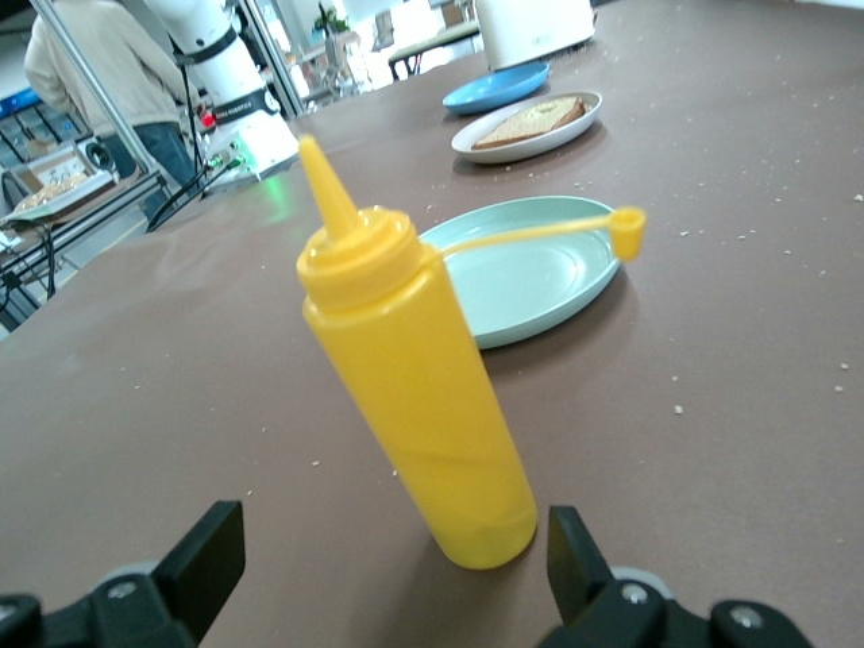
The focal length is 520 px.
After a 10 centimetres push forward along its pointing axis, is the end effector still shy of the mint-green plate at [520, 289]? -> yes
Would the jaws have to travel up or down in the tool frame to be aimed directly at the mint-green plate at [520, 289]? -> up
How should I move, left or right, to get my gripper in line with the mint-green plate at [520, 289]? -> right
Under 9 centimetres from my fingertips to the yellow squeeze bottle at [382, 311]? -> yes
